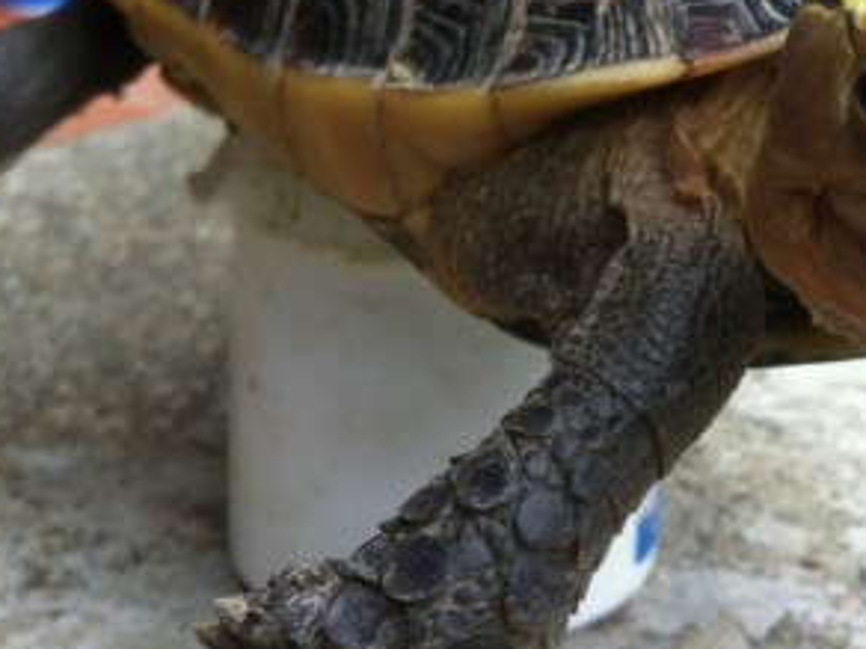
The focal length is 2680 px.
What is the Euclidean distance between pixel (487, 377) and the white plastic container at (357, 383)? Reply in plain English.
2.0 cm or so.
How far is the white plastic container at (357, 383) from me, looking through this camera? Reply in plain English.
I'd estimate 40.6 cm.
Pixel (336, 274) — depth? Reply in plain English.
Its depth is about 40.7 cm.
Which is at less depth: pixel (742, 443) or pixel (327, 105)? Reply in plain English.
Pixel (327, 105) is closer.
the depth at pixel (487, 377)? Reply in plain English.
Maybe 40.8 cm.
